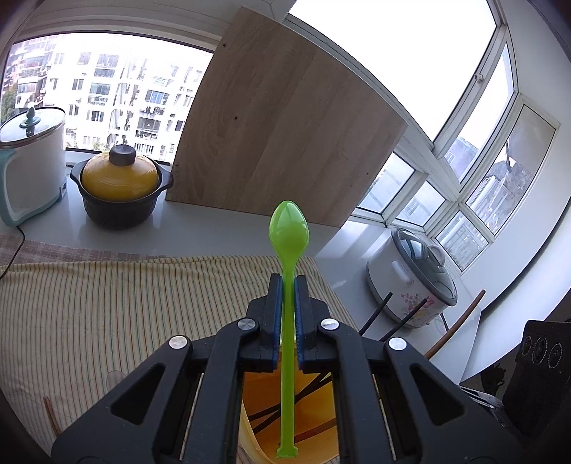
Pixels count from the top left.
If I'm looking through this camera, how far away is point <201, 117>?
34.1 centimetres.
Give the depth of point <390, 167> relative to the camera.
82.9 centimetres.
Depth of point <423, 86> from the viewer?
58.3 centimetres.
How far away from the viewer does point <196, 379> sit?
6.1 centimetres.
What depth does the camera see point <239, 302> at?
32.8 centimetres.
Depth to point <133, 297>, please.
23.7 centimetres.
